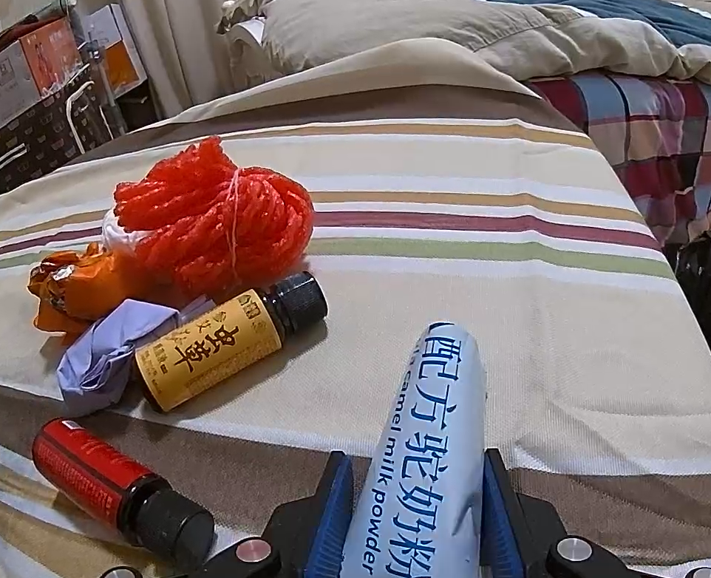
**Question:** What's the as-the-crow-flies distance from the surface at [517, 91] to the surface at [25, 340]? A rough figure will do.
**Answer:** approximately 34 centimetres

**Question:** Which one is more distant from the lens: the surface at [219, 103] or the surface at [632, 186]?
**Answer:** the surface at [632, 186]

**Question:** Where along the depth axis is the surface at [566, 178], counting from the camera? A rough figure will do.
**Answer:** approximately 23 centimetres

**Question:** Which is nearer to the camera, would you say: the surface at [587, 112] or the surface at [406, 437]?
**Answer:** the surface at [406, 437]

